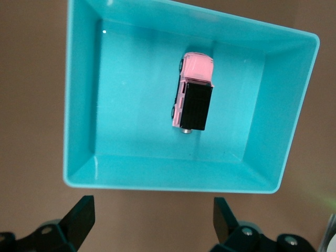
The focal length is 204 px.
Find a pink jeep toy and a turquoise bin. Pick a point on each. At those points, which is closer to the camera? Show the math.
Pink jeep toy: at (193, 92), depth ≈ 32.0 cm
Turquoise bin: at (81, 105), depth ≈ 28.9 cm
Compare the depths: 28.9 < 32.0
Closer: turquoise bin
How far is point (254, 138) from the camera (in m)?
0.392
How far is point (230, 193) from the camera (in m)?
0.434
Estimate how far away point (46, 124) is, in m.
0.337
